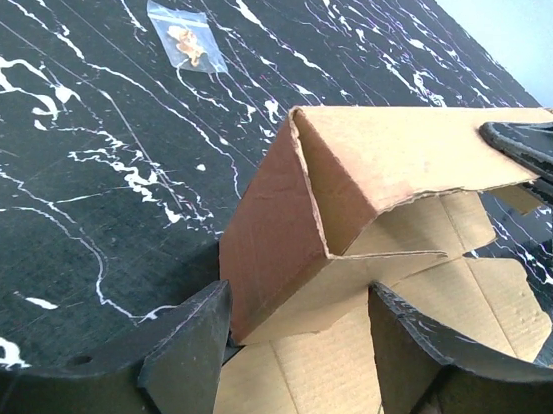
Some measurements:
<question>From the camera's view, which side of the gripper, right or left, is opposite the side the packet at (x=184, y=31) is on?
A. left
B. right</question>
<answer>B.</answer>
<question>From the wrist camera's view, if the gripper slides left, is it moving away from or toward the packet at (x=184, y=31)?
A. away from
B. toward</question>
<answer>B.</answer>
